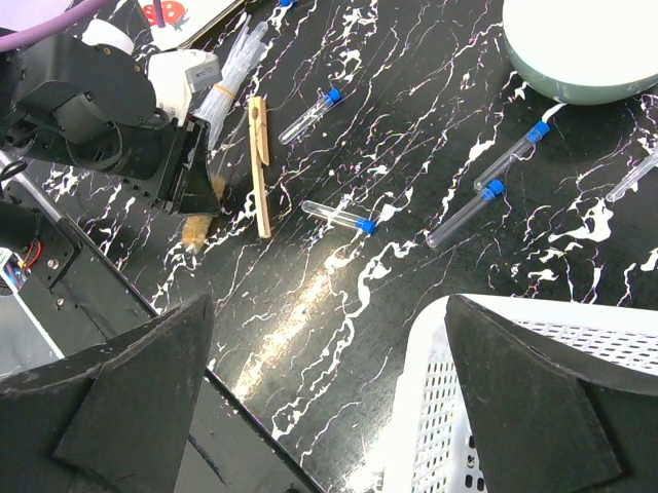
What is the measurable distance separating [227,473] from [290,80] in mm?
450

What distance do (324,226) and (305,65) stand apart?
209 mm

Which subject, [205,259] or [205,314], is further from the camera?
[205,259]

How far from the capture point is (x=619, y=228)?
34.6 centimetres

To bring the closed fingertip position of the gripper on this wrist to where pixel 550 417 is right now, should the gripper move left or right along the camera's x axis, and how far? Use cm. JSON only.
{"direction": "right", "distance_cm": 4.4}

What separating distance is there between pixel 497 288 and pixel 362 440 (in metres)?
0.190

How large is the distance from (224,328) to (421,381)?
0.833 ft

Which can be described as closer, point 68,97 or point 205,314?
point 205,314

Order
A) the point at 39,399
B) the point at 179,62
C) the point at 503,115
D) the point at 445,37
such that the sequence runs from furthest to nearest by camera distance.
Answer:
the point at 445,37 → the point at 503,115 → the point at 179,62 → the point at 39,399

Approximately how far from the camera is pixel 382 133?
1.436 ft

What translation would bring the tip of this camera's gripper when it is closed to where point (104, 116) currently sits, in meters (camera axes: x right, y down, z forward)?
(-0.153, -0.111, 0.121)

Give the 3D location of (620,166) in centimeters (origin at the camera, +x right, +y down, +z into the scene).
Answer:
(25.7, -7.5, 35.6)

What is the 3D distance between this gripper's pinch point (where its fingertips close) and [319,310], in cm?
27.4

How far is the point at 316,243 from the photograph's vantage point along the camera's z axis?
0.436m

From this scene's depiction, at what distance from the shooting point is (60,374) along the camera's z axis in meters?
0.078

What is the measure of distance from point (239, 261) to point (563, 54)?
37.0 cm

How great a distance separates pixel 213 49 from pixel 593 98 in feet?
1.511

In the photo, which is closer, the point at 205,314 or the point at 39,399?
the point at 39,399

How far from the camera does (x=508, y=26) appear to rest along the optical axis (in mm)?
338

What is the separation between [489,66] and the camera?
41.4 cm

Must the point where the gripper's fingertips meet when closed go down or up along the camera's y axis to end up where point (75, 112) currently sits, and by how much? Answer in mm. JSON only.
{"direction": "up", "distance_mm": 114}

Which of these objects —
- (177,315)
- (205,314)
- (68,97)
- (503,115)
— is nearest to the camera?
(177,315)

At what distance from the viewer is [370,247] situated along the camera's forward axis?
0.415 meters

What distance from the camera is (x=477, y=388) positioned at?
0.117 metres

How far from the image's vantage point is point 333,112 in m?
0.463

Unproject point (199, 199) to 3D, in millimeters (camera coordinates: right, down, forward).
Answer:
(-147, -56, 444)

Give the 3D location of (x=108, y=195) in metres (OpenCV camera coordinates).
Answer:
(-0.311, -0.076, 0.553)
